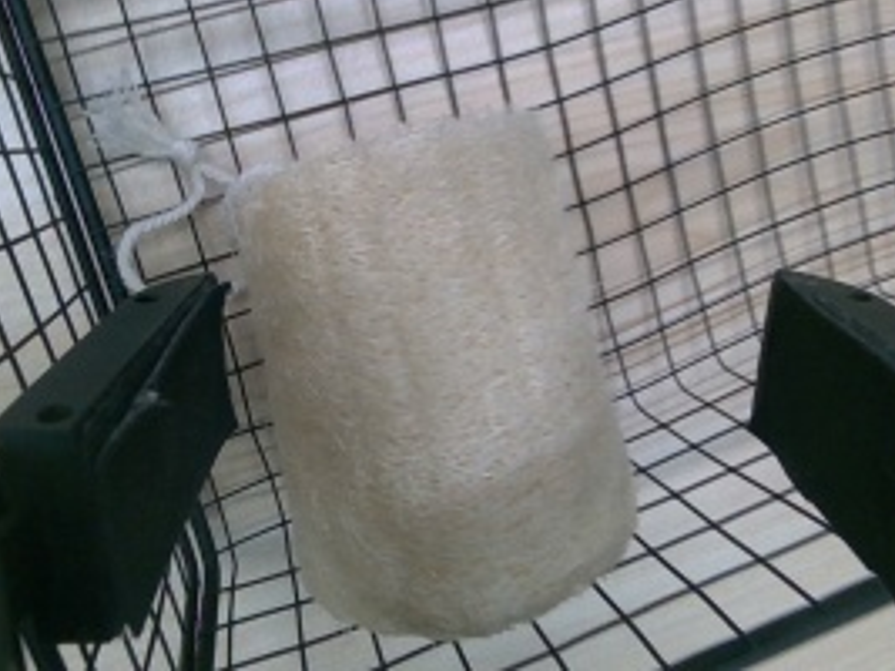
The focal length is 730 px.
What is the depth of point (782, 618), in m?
0.109
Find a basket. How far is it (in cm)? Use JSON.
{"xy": [809, 48], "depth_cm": 18.9}
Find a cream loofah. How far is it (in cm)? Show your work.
Pixel: (460, 491)
Opposite edges: (372, 146), (492, 628)
Size in the image = √((492 - 372)² + (628 - 146)²) = 497 px
True size ≈ 7.7 cm
Depth = focal length · true size / size in the image = 730 · 7.7 / 497 = 11.3 cm
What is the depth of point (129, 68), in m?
0.151
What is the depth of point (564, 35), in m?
0.173
